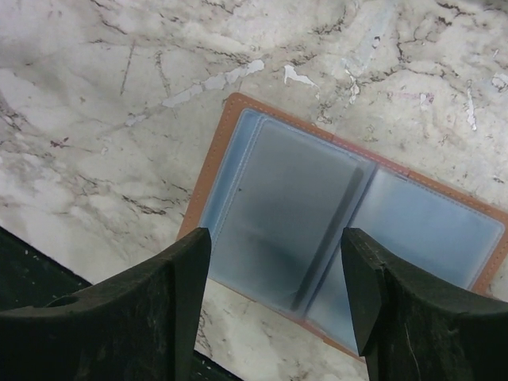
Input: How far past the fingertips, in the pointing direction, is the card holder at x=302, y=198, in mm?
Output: 33 mm.
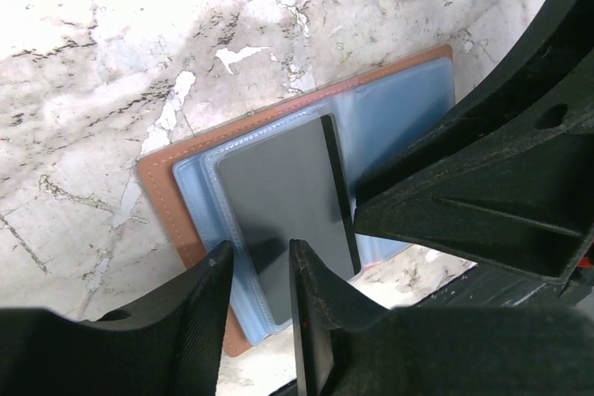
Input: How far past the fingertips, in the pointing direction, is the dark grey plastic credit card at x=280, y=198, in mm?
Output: 21 mm.
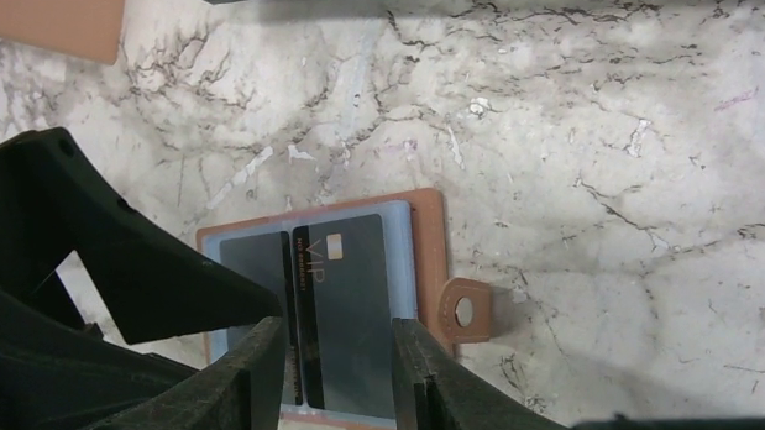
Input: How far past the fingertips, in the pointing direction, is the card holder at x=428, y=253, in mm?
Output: 61 mm.
